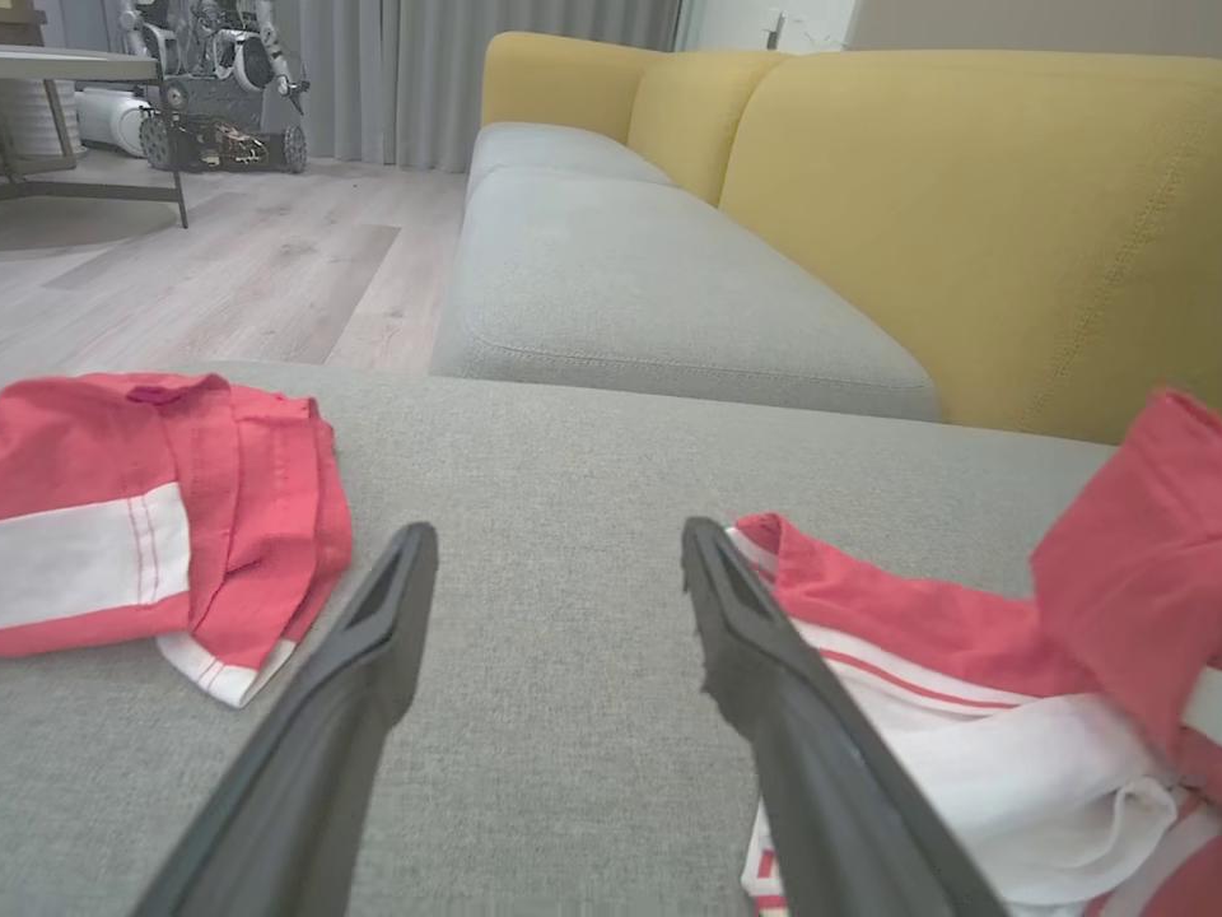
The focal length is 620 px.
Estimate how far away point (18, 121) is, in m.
2.26
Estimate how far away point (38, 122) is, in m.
2.31
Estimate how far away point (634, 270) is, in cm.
75.6
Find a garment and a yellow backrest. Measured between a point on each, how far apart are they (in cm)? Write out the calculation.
Garment: pixel (116, 513), depth ≈ 22.4 cm
Yellow backrest: pixel (1083, 214), depth ≈ 57.8 cm
Difference in the image plane ≈ 72.3 cm
Depth difference = 57.8 - 22.4 = 35.4 cm
Total distance = sqrt(difference in the image plane^2 + depth difference^2) = sqrt(72.3^2 + 35.4^2) = 80.5 cm
